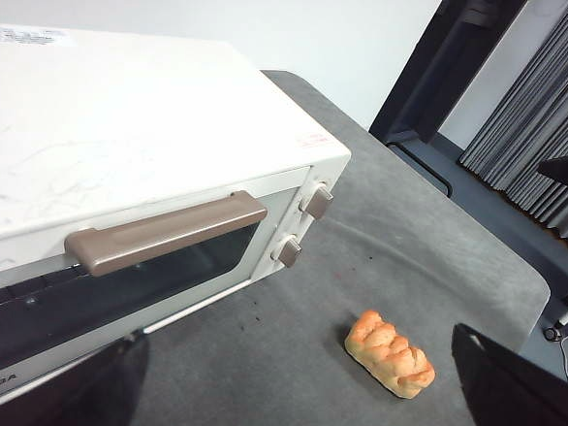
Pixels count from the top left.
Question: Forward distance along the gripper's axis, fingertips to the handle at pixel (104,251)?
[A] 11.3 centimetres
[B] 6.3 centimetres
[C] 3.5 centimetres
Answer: A

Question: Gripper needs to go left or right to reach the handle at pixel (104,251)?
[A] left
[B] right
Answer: A

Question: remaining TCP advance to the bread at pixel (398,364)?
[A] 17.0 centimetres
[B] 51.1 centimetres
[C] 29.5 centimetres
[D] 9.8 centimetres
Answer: C

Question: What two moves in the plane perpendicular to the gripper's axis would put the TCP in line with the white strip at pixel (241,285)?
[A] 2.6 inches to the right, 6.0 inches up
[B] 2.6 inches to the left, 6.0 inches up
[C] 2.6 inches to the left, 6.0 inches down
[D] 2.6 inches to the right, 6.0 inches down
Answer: C

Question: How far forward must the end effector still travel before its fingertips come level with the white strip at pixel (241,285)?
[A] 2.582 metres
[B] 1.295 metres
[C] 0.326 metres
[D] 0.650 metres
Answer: C

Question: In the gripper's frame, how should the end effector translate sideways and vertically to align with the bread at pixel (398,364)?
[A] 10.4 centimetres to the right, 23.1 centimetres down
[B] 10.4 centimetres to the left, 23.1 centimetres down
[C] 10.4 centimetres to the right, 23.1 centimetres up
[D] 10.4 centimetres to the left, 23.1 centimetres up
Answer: A

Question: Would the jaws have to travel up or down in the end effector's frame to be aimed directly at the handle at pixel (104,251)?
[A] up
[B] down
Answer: B

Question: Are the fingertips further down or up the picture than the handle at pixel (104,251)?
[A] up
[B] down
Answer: B

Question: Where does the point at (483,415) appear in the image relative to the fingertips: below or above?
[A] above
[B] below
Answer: B

